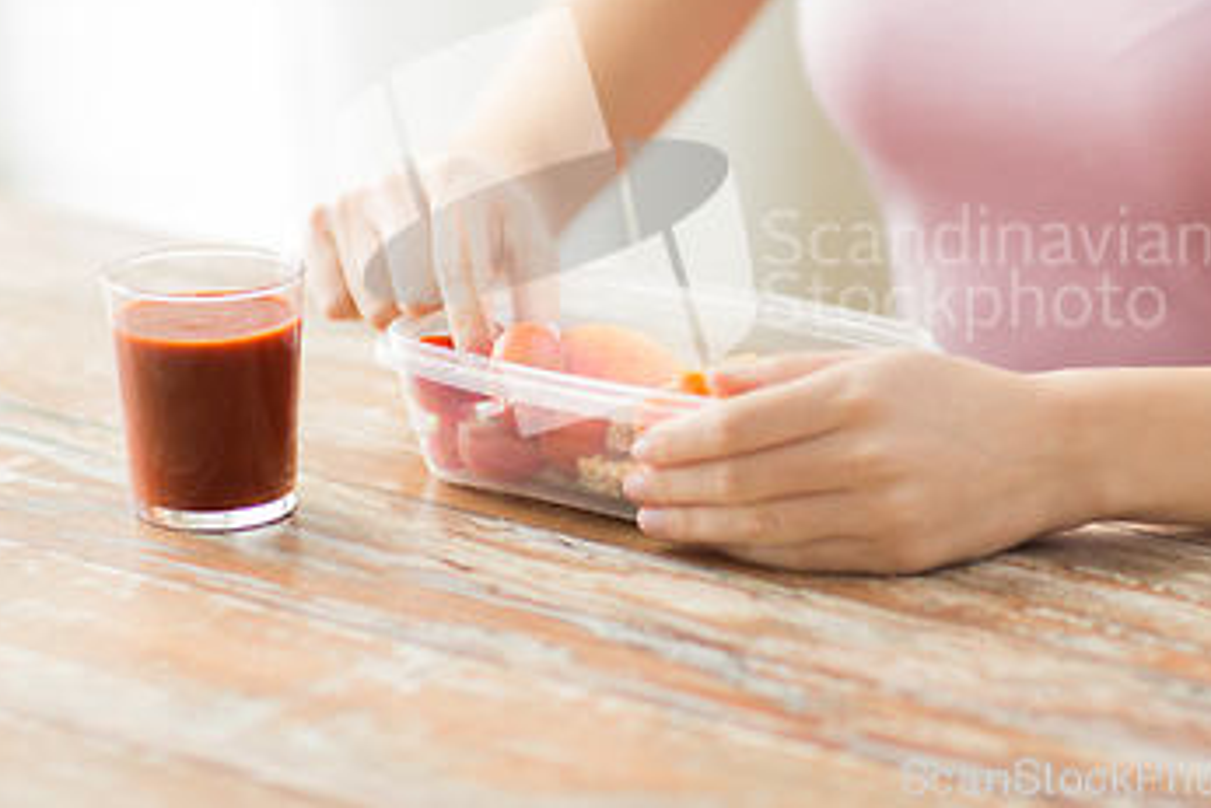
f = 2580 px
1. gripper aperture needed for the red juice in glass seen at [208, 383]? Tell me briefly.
Approximately 5.8 centimeters.
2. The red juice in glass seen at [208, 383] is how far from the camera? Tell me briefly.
I'd say 82.6 centimeters.
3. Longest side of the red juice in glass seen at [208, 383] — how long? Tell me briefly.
Somewhere around 9.1 centimeters.
